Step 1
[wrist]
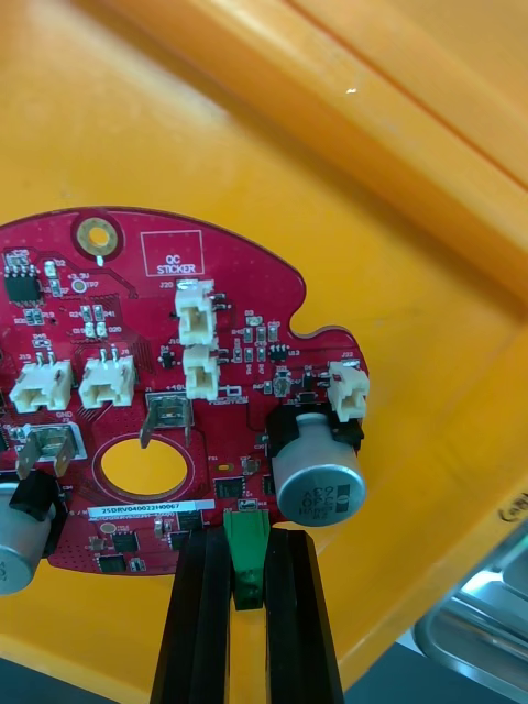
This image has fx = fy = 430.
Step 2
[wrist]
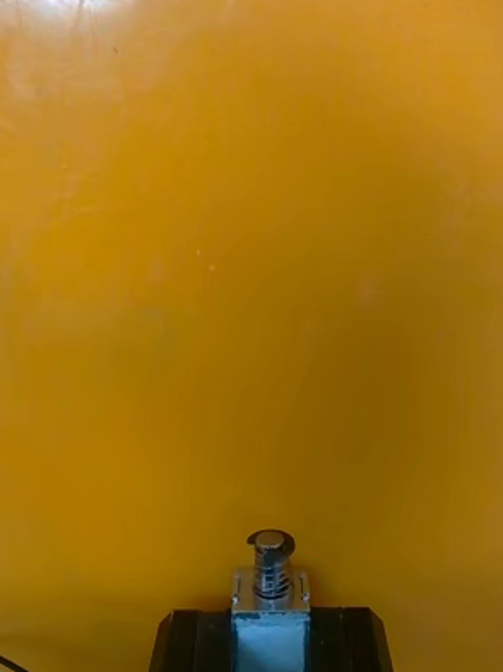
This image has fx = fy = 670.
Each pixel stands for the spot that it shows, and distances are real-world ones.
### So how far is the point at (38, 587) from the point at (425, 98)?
Around 8.7 cm

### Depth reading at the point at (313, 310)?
Around 8.9 cm

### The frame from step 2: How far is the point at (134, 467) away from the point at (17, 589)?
Around 2.7 cm

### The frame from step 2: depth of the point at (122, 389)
Around 9.1 cm

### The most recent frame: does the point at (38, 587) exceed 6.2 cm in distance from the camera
Yes

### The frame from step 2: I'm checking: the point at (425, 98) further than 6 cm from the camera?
Yes

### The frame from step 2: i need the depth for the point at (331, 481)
Around 9.8 cm

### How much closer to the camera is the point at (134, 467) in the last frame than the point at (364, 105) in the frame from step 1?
3.8 cm

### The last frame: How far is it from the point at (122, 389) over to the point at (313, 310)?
Around 2.8 cm

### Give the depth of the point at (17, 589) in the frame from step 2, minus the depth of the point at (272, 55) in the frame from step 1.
-2.9 cm

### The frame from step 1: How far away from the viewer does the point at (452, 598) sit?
Around 28.7 cm

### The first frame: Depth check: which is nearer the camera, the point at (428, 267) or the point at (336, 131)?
The point at (336, 131)

